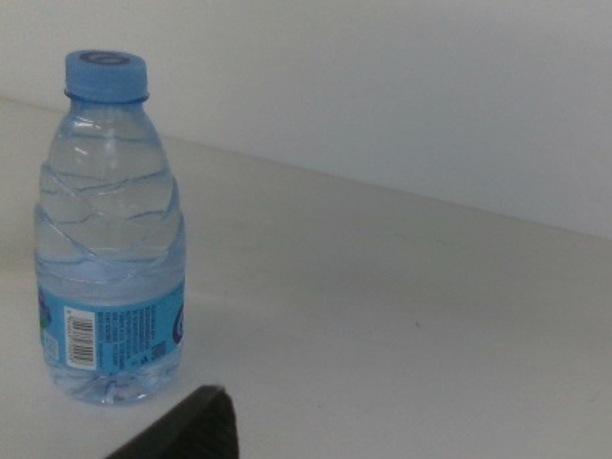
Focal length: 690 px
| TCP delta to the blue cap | left by 0.13 meters; up by 0.04 meters; forward by 0.19 meters |
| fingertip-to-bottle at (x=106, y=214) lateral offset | left by 0.14 meters |
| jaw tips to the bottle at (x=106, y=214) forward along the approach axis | 0.19 meters |
